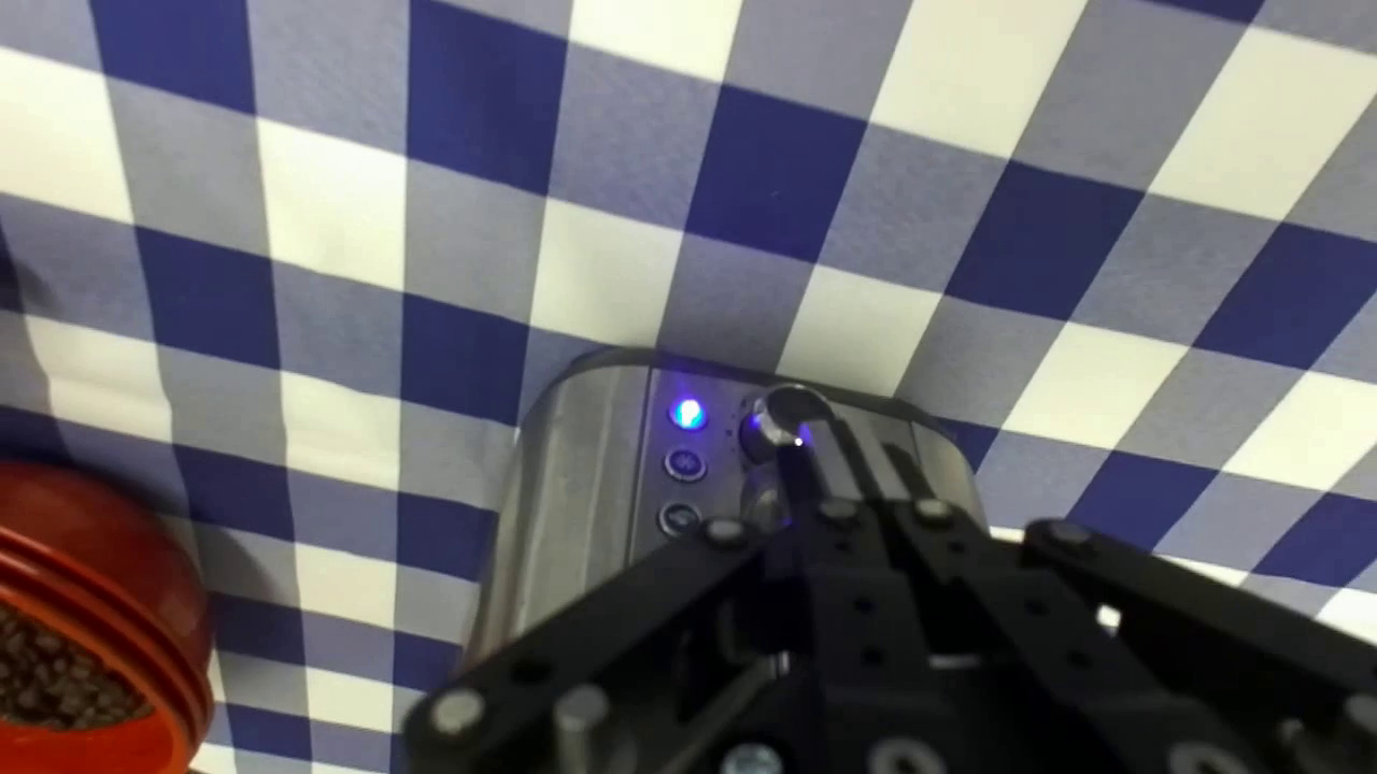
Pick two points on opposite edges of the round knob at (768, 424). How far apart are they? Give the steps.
True size ~ 2.6 cm
Edge pixels: (741, 443), (818, 392)
Size in pixels = sqrt((818 - 741)**2 + (443 - 392)**2) = 92 px
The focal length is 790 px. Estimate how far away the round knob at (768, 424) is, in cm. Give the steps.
Depth = focal length * true size / size in pixels = 790 * 2.6 / 92 = 22.3 cm
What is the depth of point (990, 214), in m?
0.226
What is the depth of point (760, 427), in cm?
21.0
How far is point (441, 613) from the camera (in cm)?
34.5
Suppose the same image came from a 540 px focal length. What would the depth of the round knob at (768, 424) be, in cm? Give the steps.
Depth = focal length * true size / size in pixels = 540 * 2.6 / 92 = 15.3 cm
